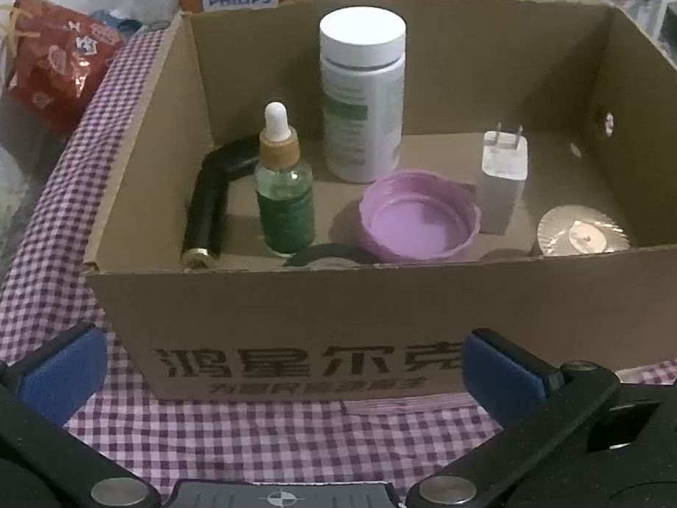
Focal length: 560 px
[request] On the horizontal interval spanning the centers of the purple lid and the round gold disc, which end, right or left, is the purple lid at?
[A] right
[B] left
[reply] B
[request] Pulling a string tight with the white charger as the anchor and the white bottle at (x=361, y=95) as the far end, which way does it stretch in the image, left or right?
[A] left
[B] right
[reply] A
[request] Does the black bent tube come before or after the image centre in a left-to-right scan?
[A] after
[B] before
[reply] B
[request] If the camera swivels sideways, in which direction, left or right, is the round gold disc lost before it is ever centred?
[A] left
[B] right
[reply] A
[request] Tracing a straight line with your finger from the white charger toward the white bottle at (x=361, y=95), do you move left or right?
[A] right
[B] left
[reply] B
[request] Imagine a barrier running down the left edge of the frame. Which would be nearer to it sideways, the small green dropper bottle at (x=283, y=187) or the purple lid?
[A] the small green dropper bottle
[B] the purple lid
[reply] A
